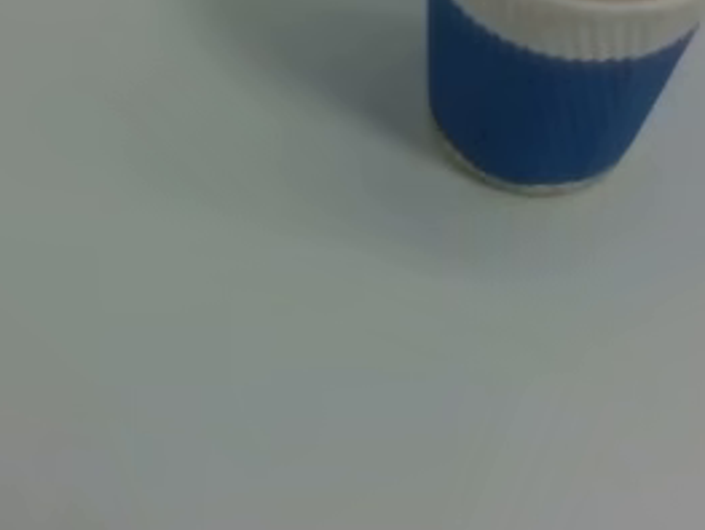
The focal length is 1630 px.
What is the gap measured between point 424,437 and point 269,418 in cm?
3.7

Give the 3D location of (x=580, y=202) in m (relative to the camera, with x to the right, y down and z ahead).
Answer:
(0.059, -0.017, 0.429)

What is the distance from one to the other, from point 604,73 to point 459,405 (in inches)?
3.35

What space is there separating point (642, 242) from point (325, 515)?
0.373 feet

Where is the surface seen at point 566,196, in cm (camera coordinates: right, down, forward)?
(5.6, -1.8, 43.0)

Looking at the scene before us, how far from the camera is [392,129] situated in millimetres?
440

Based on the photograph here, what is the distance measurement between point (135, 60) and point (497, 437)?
0.15 meters

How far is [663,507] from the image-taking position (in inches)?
14.92

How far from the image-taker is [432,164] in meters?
0.43

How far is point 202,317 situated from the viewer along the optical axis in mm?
401

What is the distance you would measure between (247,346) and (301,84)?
0.286ft

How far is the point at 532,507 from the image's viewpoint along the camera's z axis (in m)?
0.38

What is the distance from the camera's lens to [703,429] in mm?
391

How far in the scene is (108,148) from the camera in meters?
0.43

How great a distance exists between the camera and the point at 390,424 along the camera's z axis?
1.269ft

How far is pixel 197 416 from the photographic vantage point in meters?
0.38

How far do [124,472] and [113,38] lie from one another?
137 millimetres

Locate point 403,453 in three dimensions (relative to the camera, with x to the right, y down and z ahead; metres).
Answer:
(0.012, 0.044, 0.382)
